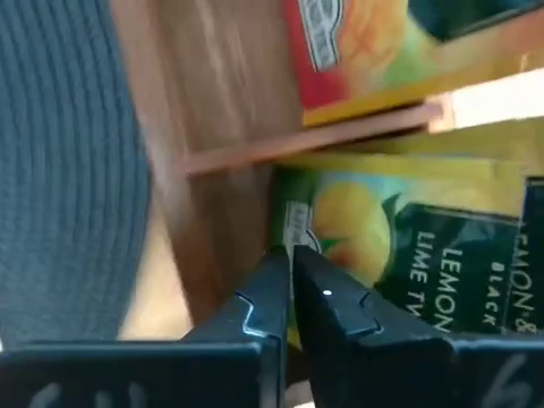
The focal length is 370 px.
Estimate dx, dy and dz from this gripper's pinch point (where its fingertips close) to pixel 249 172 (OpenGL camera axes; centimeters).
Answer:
(-1.5, 2.9, -1.8)

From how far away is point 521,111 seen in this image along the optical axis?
151mm

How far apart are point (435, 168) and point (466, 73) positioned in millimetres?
21

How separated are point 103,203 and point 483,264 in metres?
0.12

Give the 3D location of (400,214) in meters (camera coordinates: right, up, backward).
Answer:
(0.031, -0.003, -0.091)

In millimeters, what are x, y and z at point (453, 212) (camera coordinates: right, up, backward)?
(40, -2, -83)

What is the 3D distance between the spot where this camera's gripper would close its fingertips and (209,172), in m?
0.04

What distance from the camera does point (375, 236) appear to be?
9.5 centimetres

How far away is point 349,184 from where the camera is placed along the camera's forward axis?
0.332 ft

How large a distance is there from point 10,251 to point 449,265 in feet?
0.46

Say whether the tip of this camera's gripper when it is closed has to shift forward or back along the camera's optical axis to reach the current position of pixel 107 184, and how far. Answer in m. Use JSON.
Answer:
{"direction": "forward", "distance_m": 0.021}

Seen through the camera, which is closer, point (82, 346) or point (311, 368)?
point (82, 346)

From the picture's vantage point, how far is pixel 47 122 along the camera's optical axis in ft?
0.41

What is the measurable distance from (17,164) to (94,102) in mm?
34

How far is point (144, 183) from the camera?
13.1cm

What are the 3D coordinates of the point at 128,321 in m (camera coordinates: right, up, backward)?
(-0.054, -0.044, -0.137)

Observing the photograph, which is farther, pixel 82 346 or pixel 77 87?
pixel 77 87

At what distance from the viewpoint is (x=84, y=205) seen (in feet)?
0.42

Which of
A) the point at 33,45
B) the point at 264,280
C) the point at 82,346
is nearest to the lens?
the point at 82,346

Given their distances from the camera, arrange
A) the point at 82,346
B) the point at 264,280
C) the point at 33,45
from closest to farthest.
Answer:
the point at 82,346 < the point at 264,280 < the point at 33,45

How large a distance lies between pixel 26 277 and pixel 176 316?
55 mm

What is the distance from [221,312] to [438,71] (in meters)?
0.07

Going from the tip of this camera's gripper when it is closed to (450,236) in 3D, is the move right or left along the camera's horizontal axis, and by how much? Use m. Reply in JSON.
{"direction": "right", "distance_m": 0.032}

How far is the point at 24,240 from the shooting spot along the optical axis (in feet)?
0.42

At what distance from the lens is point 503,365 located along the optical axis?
3.6cm

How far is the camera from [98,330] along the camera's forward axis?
136mm
